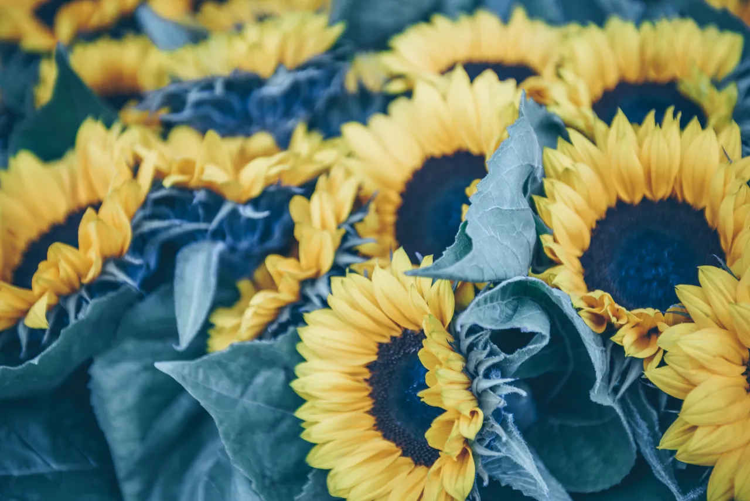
In this image, the depth of the blue-toned leaf at pixel (498, 212) is roughly 48 cm.
In this image, the depth of the dark flower center at pixel (648, 252) is roughly 53 cm.
In this image, the depth of pixel (265, 95) is roughly 62 cm.
In this image, the depth of pixel (146, 241) is roughly 57 cm.
In this image, the depth of pixel (488, 46) is roughly 66 cm.
In this image, the depth of pixel (28, 422) is roughly 59 cm.
